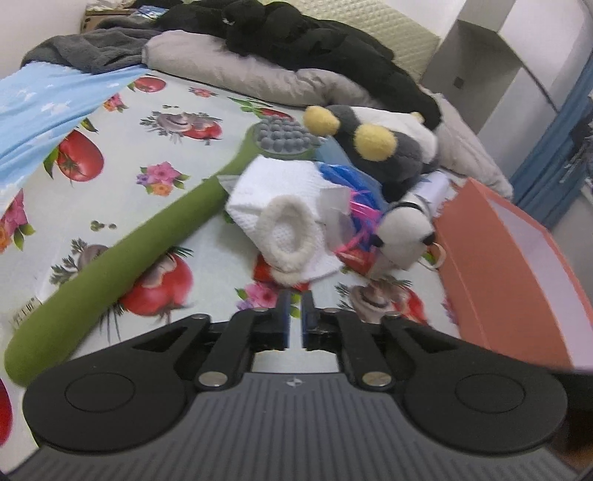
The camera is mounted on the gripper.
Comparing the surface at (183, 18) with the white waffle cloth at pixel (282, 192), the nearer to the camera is the white waffle cloth at pixel (282, 192).
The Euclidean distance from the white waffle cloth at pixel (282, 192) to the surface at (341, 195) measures 0.064 meters.
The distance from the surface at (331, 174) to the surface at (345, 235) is 0.070 meters.
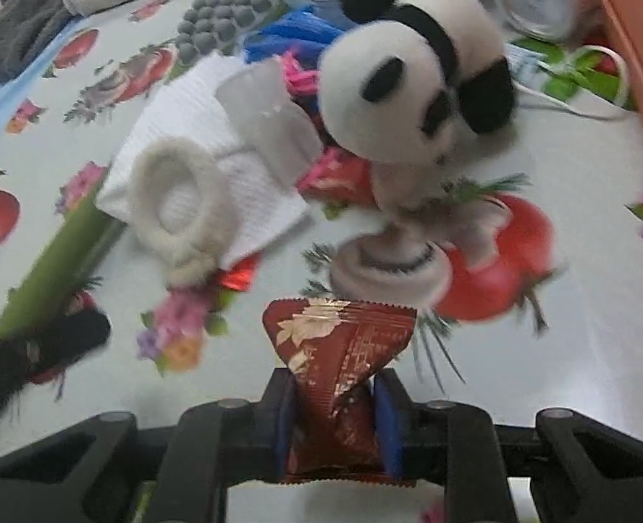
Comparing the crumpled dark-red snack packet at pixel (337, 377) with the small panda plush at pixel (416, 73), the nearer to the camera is the crumpled dark-red snack packet.
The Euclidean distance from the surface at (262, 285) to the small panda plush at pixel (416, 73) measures 0.127 meters.
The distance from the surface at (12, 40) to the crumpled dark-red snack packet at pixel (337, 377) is 0.758 meters.
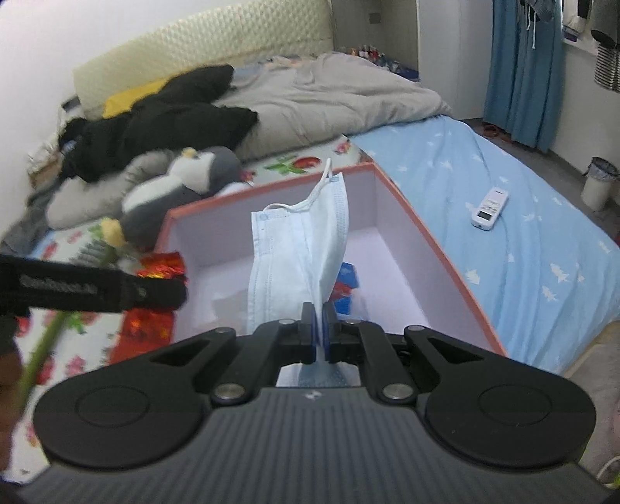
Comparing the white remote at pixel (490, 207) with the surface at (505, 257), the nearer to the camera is the surface at (505, 257).
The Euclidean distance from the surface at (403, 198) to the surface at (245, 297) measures 0.240 meters.
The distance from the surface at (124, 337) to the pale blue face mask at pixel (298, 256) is 0.141 meters.
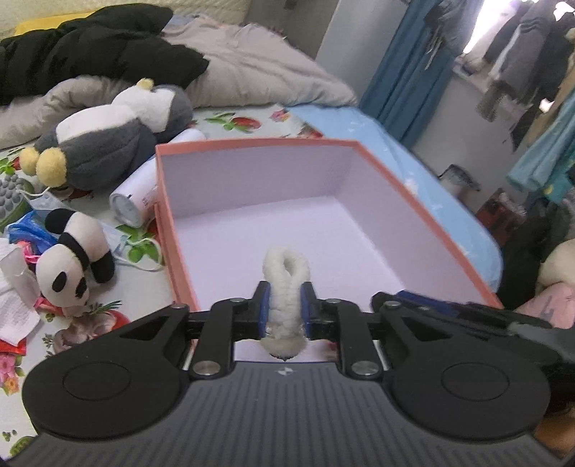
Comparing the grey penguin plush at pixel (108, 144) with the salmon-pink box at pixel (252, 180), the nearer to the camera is the grey penguin plush.
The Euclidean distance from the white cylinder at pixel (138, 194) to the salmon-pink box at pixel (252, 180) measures 0.153 meters.
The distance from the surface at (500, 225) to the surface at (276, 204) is 1.516 meters.
